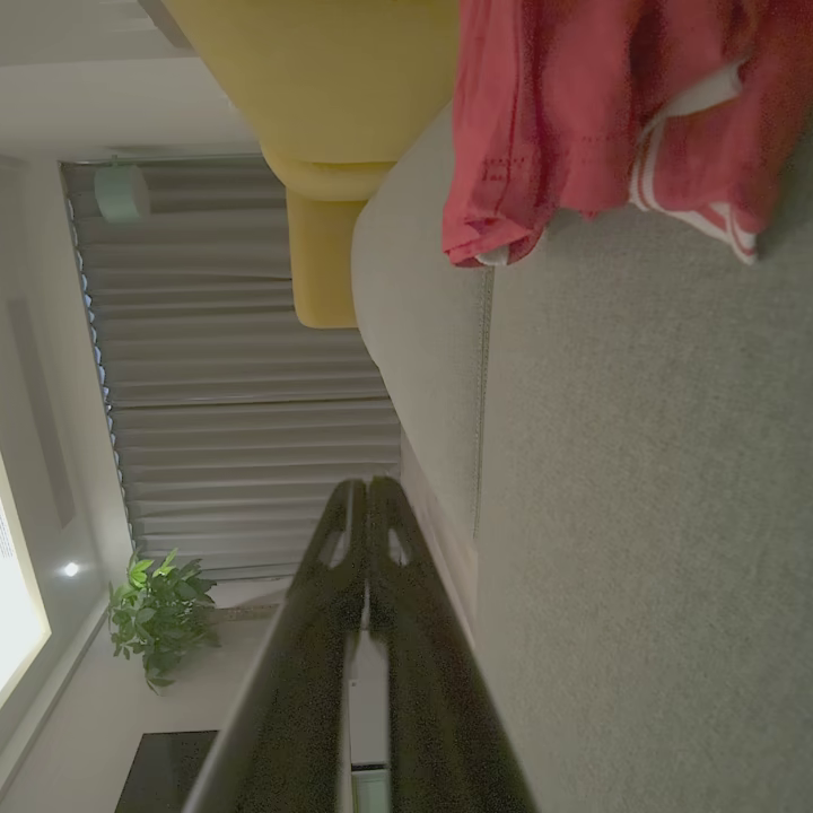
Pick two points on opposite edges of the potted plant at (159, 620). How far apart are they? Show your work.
True size ≈ 59.3 cm
Edge pixels: (111, 628), (210, 613)
Size in the image = √((210 - 111)² + (628 - 613)²) = 100 px
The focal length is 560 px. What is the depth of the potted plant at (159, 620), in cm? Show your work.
Depth = focal length × true size / size in the image = 560 × 59.3 / 100 = 332.1 cm
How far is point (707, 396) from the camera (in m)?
0.165
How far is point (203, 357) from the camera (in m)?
3.748
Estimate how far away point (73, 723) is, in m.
3.075
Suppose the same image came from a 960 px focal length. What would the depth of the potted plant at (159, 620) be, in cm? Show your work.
Depth = focal length × true size / size in the image = 960 × 59.3 / 100 = 569.3 cm
